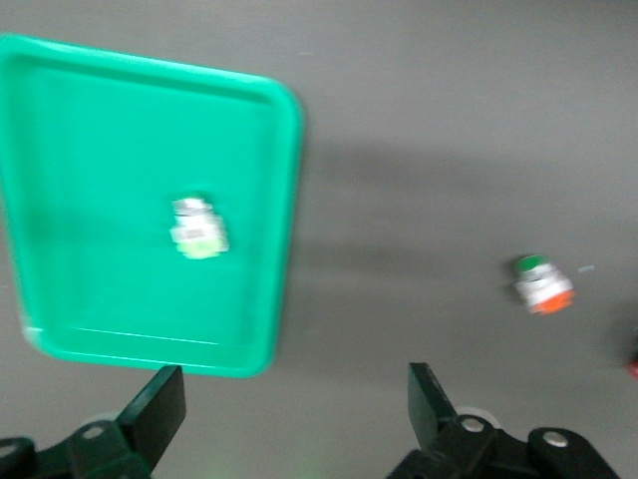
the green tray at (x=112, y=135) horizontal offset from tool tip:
left by 189 mm
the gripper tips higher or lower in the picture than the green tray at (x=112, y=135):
lower
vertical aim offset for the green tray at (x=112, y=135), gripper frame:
up by 147 mm
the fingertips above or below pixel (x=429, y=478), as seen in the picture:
above
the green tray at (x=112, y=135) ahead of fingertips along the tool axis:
213 mm
